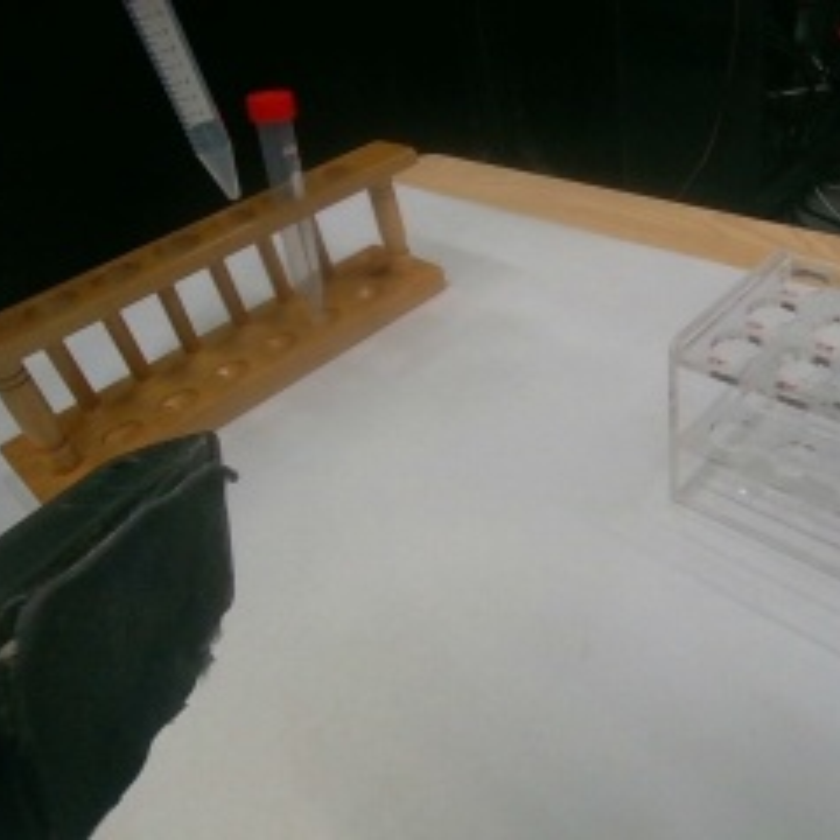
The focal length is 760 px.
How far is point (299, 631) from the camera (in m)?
0.27
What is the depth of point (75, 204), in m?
1.02
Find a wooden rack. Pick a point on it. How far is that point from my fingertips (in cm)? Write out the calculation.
Where the fingertips would meet: pixel (580, 463), depth ≈ 11.2 cm
Wooden rack: pixel (183, 393), depth ≈ 38.3 cm
Forward = object depth − fingertip depth = 38.3 − 11.2 = 27.1 cm
Right of the fingertips ≈ -17.9 cm
Down from the fingertips ≈ -1.9 cm
Total distance = √(forward² + right² + down²) = √(27.1² + (-17.9)² + (-1.9)²) = 32.5 cm
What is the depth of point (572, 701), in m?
0.24
